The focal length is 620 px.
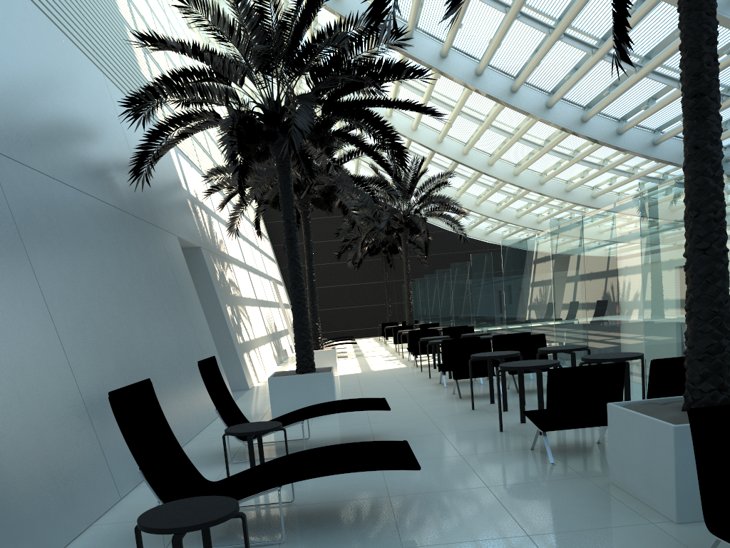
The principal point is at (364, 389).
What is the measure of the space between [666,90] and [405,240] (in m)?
10.6

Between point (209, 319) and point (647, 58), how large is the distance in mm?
10509

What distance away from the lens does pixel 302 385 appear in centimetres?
952

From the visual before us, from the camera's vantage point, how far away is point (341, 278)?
34.2 meters

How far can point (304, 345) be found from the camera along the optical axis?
9.96m

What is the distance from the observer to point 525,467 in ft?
18.6

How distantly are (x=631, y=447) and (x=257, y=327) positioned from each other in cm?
1486

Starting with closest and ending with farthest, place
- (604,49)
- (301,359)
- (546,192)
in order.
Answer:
(301,359) → (604,49) → (546,192)

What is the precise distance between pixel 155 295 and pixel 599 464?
21.2 ft

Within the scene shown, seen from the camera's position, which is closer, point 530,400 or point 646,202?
point 646,202

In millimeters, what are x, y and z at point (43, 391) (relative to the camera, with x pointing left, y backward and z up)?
(2582, -4997, -13)

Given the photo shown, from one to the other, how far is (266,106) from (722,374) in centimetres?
787

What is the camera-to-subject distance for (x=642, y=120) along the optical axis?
14.4m

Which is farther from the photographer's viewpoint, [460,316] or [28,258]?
[460,316]

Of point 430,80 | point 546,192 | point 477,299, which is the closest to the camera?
point 477,299

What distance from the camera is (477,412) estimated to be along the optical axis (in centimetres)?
864

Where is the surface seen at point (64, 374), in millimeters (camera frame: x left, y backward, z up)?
(2630, -5439, 136)

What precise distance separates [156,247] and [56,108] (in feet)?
8.94

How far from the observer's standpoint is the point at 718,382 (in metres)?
4.34

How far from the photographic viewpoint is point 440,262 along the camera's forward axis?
1350 inches

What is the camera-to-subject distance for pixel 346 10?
14922 millimetres

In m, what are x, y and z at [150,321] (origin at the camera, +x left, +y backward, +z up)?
(2.88, -8.35, 0.92)

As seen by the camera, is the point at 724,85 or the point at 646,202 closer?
the point at 646,202
